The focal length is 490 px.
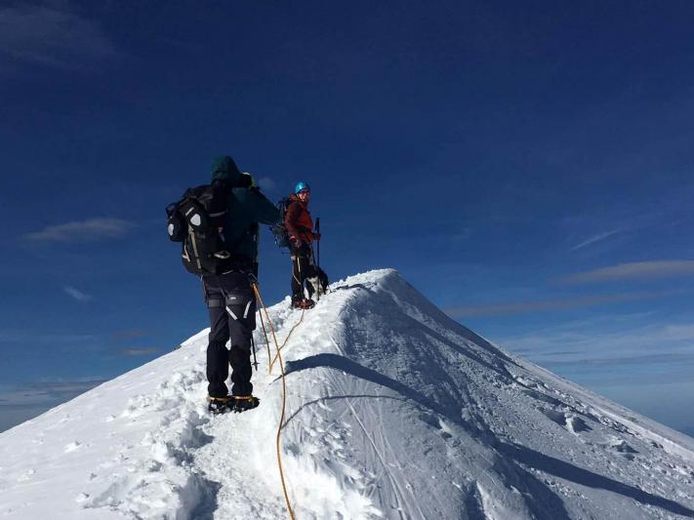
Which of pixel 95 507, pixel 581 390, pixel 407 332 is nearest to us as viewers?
pixel 95 507

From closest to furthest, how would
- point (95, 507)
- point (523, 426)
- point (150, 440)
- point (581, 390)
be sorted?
point (95, 507) → point (150, 440) → point (523, 426) → point (581, 390)

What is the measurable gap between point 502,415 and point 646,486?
2296 millimetres

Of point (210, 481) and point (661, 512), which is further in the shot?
point (661, 512)

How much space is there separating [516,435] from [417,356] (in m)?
2.20

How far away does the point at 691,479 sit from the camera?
868cm

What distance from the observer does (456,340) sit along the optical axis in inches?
489

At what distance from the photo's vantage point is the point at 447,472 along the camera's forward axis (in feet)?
18.5

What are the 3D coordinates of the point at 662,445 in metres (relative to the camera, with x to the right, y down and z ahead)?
(6.62, 3.90, 10.39)

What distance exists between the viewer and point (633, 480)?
7.71 metres

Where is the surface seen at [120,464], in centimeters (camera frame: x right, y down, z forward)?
(-252, 228, 534)

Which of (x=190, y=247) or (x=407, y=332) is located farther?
(x=407, y=332)

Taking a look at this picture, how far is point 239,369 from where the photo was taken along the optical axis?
6.45 meters

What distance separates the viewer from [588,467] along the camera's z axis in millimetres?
7637

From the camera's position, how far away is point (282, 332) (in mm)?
10944

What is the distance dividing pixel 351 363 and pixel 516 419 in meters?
3.18

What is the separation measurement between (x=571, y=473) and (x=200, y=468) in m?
5.30

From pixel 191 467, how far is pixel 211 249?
266 cm

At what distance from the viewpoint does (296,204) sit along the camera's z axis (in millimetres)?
12114

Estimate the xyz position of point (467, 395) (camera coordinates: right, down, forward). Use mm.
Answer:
(2104, 2388, 8606)

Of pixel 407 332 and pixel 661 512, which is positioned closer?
pixel 661 512

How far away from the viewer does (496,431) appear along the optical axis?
25.2ft

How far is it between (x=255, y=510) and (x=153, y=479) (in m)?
1.12
